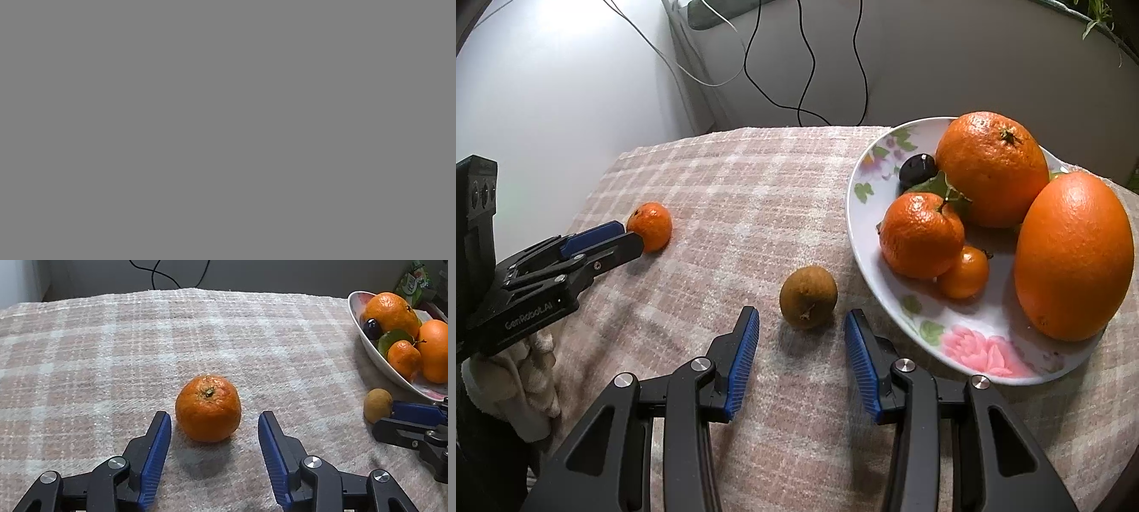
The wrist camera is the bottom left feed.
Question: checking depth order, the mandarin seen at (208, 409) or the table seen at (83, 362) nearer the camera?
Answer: mandarin

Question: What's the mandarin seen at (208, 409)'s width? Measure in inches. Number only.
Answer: 1.5

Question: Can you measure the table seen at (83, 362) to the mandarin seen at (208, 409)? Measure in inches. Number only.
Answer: 4.2

